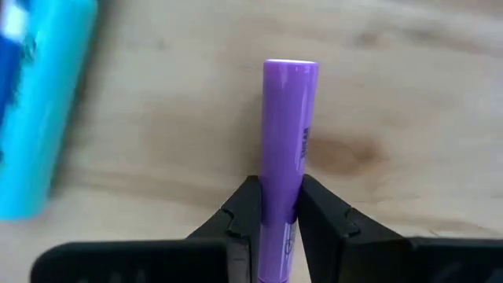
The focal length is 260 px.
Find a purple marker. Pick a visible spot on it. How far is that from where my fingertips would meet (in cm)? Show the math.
Where the fingertips would meet: at (279, 186), depth ≈ 10.9 cm
Purple marker: at (291, 75), depth ≈ 7.8 cm
Forward = object depth − fingertip depth = 7.8 − 10.9 = -3.1 cm
Right of the fingertips ≈ 0.1 cm
Down from the fingertips ≈ -3.9 cm
Distance = √(forward² + right² + down²) = √((-3.1)² + 0.1² + (-3.9)²) = 5.0 cm
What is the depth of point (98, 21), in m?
0.096
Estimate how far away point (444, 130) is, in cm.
10.9
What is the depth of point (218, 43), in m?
0.099
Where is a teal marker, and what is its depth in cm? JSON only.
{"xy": [61, 20], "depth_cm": 8.3}
